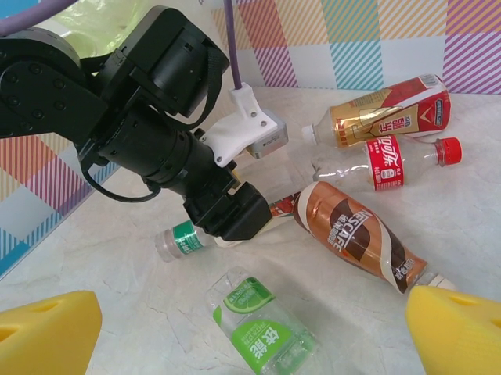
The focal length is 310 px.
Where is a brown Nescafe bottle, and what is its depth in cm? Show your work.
Position in the image: (352, 238)
Opposite edges: (301, 192), (417, 282)
Apparent span = √((417 − 301)² + (282 − 192)²) = 147 px
Real span ≈ 13.7 cm
Distance from the camera = focal length × real span ÷ apparent span = 310 × 13.7 ÷ 147 = 28.9 cm
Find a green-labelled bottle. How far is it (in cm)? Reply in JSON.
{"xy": [262, 336], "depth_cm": 25.5}
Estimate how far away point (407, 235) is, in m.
0.327
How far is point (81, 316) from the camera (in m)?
0.085
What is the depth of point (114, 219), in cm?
54.7
